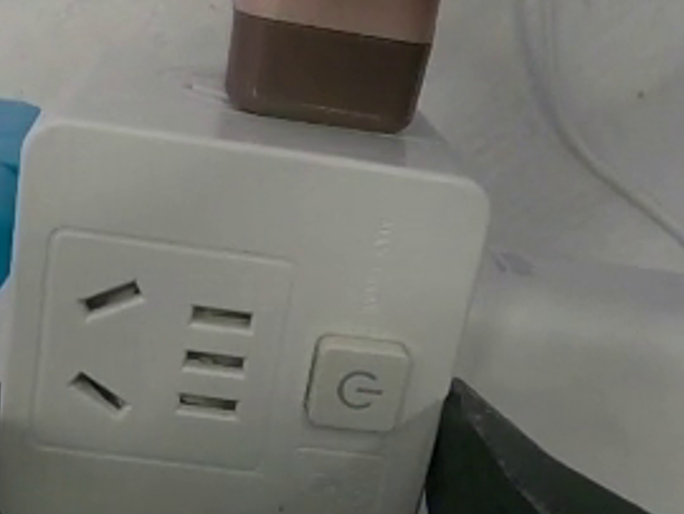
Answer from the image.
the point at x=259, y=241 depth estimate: 12.2 cm
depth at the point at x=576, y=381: 15.4 cm
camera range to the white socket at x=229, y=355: 12.6 cm
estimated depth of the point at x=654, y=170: 27.4 cm
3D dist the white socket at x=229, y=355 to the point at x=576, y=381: 5.7 cm
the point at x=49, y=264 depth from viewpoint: 12.0 cm
